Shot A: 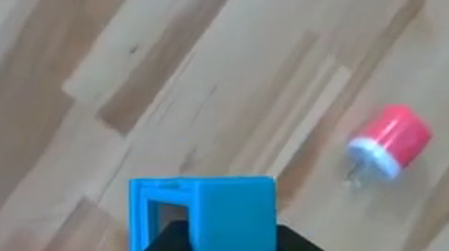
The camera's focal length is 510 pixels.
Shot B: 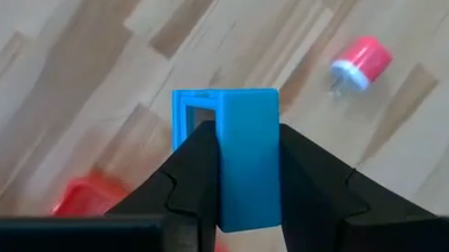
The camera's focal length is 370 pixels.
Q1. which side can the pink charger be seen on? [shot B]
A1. right

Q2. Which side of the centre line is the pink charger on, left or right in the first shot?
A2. right

